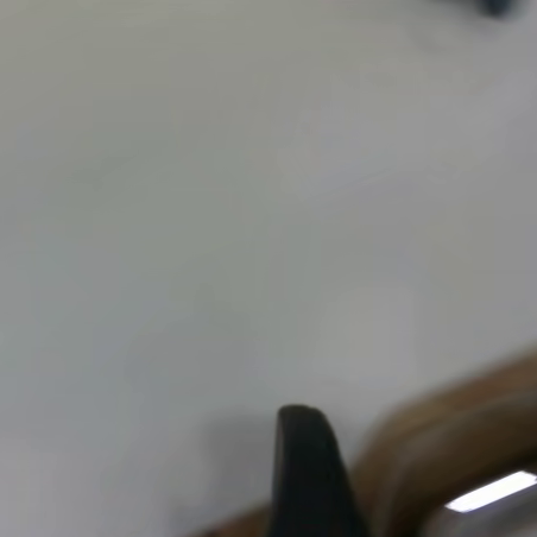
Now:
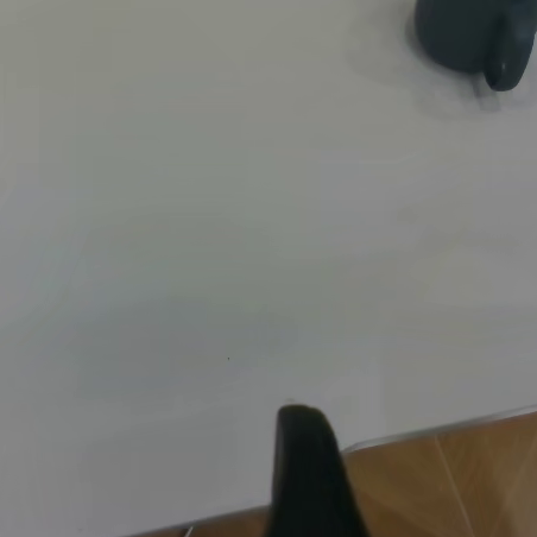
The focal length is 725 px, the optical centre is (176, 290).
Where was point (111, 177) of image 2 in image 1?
[112, 204]
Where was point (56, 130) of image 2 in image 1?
[46, 165]
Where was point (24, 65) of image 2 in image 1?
out of view
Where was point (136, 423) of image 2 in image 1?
[200, 436]
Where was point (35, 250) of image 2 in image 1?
[65, 295]
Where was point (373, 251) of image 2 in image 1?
[375, 222]
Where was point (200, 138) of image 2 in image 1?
[185, 139]
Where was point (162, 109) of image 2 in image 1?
[140, 117]
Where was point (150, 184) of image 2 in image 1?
[151, 202]
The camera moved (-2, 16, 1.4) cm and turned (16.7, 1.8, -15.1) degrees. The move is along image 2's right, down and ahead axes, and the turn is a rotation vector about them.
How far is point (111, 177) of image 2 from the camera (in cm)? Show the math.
In image 1: (112, 204)
Lens distortion: small
Without the rotation = (112, 204) rotated by (-16.7, -1.8, 15.1) degrees = (86, 398)
Disparity in y = 398 - 177 = 221 px
Pixels from centre = 398 - 290 = 108 px
Depth = (focal length * move down - pixels from centre * move ahead) / disparity = (725 * 16 - 108 * 1.4) / 221 = (11600 - 151.2) / 221 = 11448.8 / 221 = 51.8 cm
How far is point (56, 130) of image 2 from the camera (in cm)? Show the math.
In image 1: (46, 165)
Lens distortion: small
Without the rotation = (46, 165) rotated by (-16.7, -1.8, 15.1) degrees = (34, 343)
Disparity in y = 343 - 130 = 213 px
Pixels from centre = 343 - 290 = 53 px
Depth = (focal length * move down - pixels from centre * move ahead) / disparity = (725 * 16 - 53 * 1.4) / 213 = (11600 - 74.2) / 213 = 11525.8 / 213 = 54.1 cm
